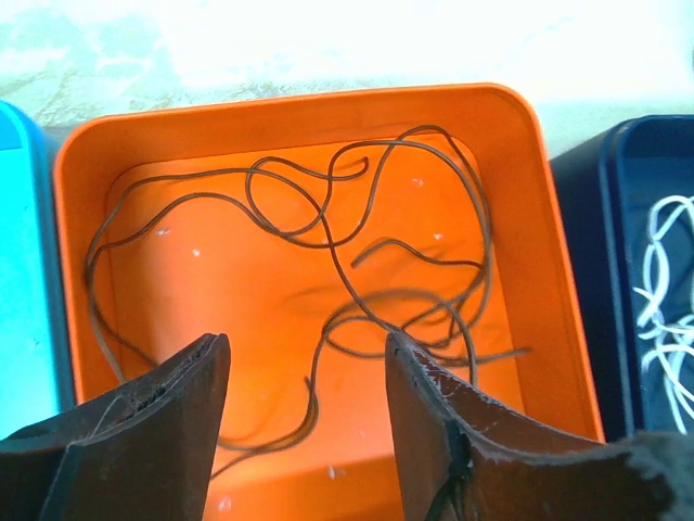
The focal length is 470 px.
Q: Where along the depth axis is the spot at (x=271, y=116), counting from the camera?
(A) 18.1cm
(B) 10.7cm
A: A
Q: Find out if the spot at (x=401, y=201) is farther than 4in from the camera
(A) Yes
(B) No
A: A
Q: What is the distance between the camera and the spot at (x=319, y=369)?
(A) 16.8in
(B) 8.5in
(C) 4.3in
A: B
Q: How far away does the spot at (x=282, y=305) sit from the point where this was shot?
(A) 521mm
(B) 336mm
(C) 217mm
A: C
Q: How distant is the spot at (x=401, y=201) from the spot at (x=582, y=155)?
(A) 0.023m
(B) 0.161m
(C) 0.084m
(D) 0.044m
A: C
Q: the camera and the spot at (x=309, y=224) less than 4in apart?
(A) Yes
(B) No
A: B
